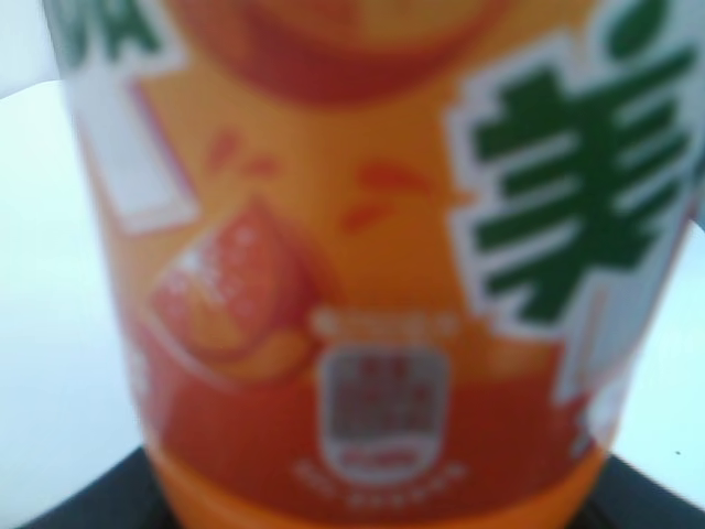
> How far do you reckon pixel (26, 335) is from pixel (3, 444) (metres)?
0.050
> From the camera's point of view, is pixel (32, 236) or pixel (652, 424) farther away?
pixel (32, 236)
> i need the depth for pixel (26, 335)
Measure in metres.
0.220
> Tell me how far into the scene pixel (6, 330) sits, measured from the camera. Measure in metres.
0.222
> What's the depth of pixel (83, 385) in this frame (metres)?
0.206
